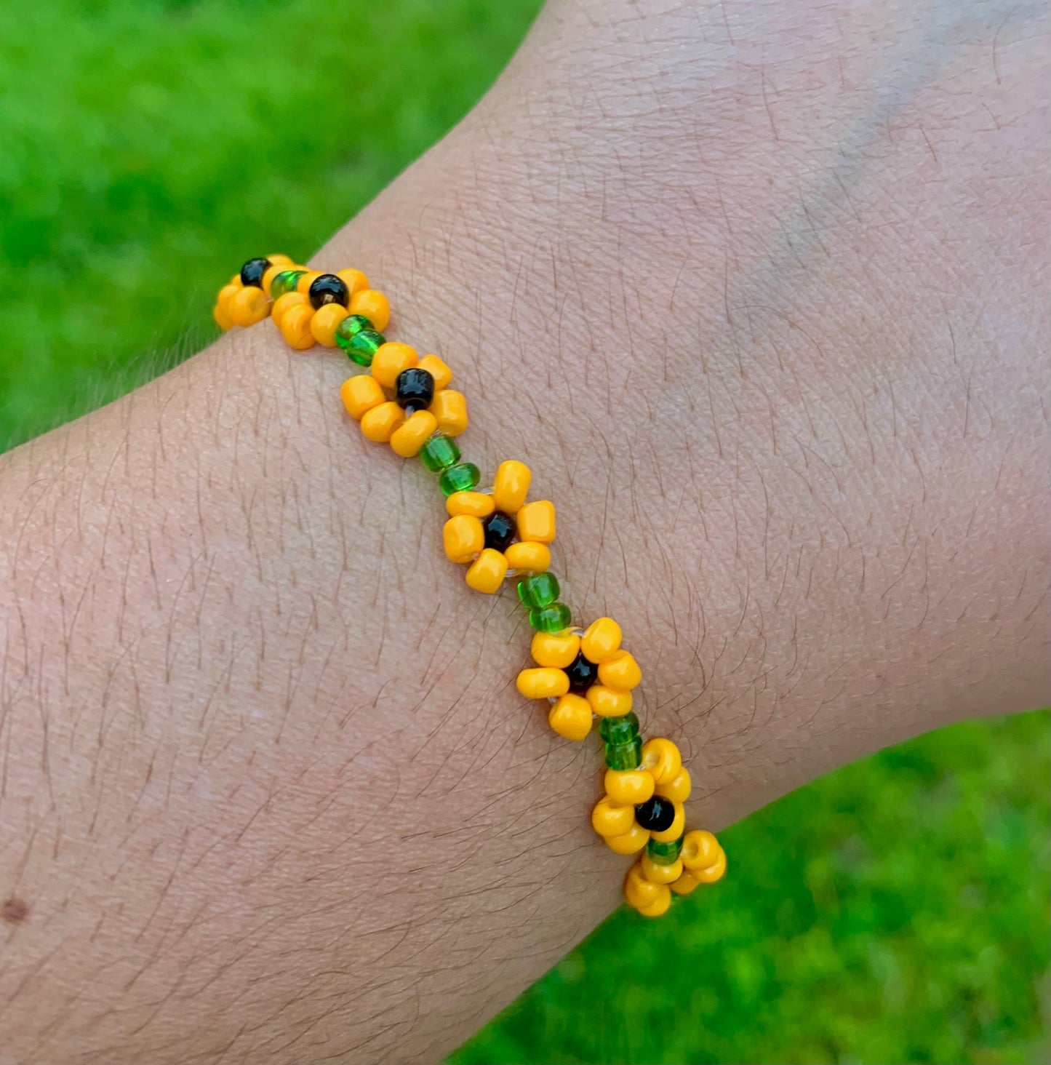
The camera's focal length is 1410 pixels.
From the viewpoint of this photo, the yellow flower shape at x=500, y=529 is 11 centimeters away.
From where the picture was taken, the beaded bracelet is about 11 centimeters away.
